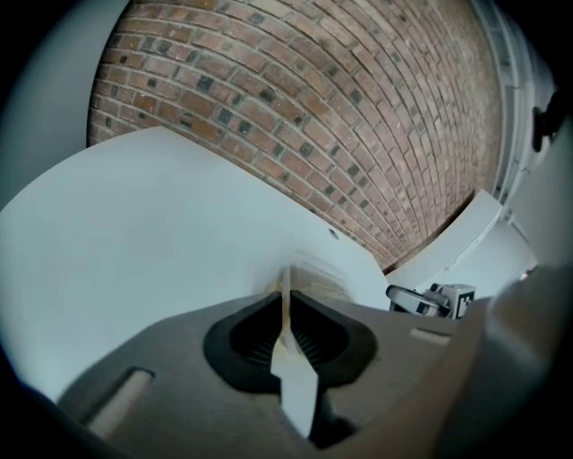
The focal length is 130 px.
Quick one: depth of the surface at (382, 175)?
~48.0 cm

Estimate the distance between the camera and the surface at (223, 231).
~21.2 cm

What is the distance between the camera and the surface at (396, 169)?
~46.5 cm

How far apart, point to point, are the surface at (191, 281) and the surface at (200, 186)?
~19.4 cm

